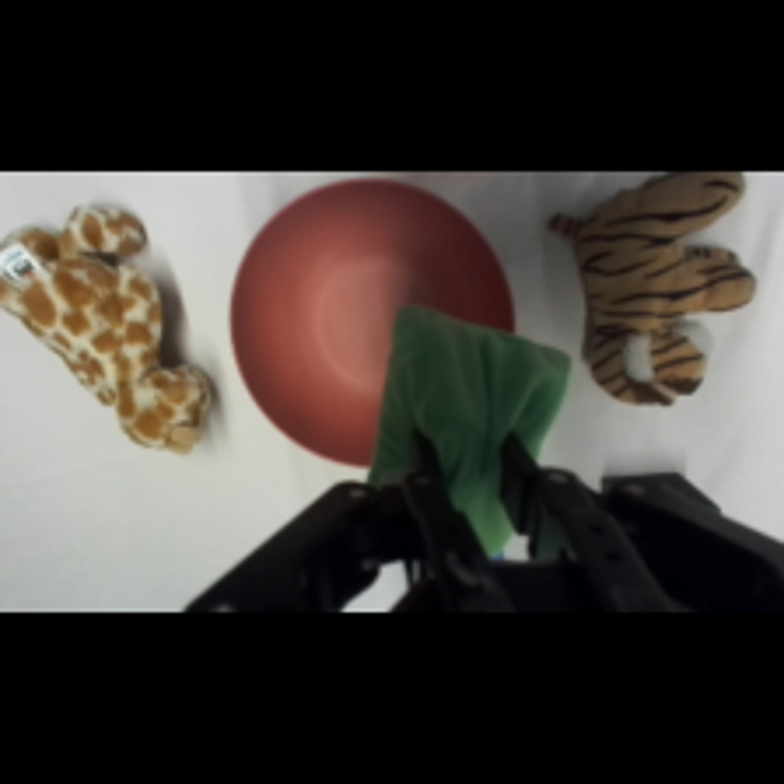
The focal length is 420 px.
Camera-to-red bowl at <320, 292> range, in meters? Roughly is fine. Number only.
0.31
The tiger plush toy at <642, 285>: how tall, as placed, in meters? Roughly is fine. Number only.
0.08
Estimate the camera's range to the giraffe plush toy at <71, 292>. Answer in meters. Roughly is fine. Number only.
0.28
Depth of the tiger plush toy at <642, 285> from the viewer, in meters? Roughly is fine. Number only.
0.24
